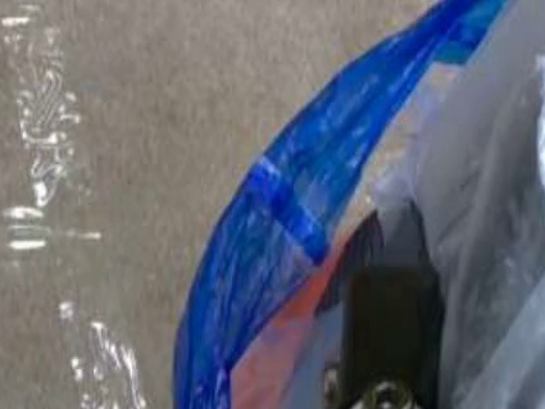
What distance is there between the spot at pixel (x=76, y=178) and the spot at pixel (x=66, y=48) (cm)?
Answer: Approximately 8.5 cm.
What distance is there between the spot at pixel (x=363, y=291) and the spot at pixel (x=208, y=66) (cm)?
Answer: Approximately 46.3 cm.
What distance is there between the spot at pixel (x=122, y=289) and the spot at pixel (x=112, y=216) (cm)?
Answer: Approximately 4.4 cm.
